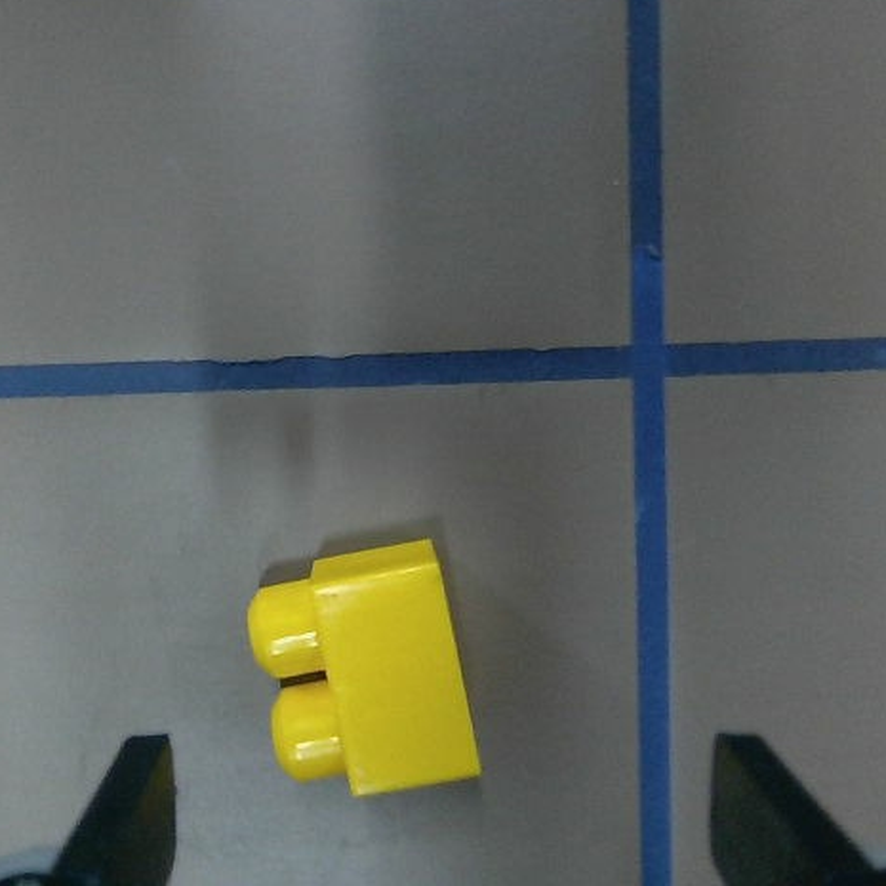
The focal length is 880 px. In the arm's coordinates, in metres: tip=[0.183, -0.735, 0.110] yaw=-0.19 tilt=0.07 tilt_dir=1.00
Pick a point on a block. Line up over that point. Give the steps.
Block: at (372, 667)
Going straight down, the gripper lands at: (419, 626)
Gap right in the picture ≈ -0.013 m
Gap up in the picture ≈ -0.012 m
Picture right, in the arm's axes = (cos(yaw), sin(yaw)) = (cos(-0.19), sin(-0.19)) = (0.982, -0.189)
Picture up, in the arm's axes = (-sin(yaw), cos(yaw)) = (0.189, 0.982)
Move = gap right · picture right + gap up · picture up = -0.013 · (0.982, -0.189) + (-0.012) · (0.189, 0.982) = (-0.015, -0.009) m
Target = tip + move = (0.183, -0.735) + (-0.015, -0.009) = (0.168, -0.744) m
Distance to move = √((-0.015)² + (-0.009)²) = 0.017 m
Lined up before the move (within 0.02 m)? 0.017 < 0.02, so yes
